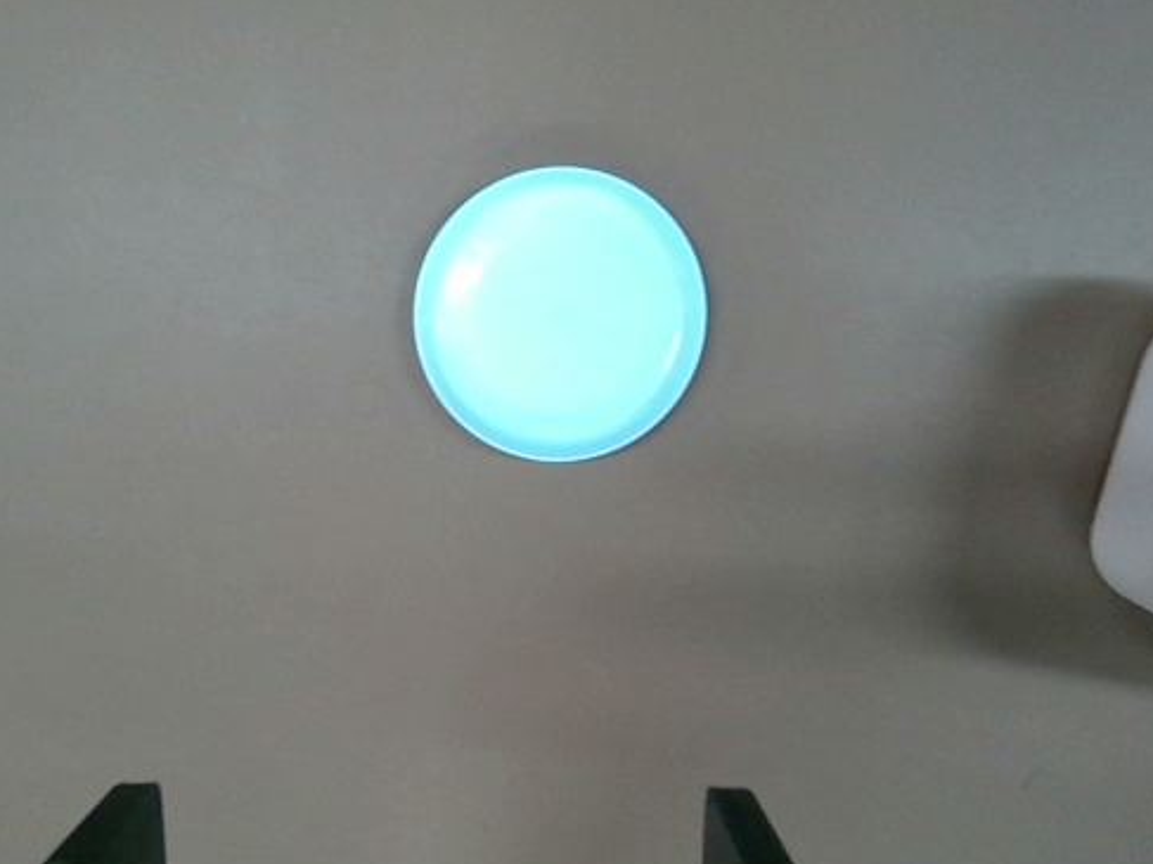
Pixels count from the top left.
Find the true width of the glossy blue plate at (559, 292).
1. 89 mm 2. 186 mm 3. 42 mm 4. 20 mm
2
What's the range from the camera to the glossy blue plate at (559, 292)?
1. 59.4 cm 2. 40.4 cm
1
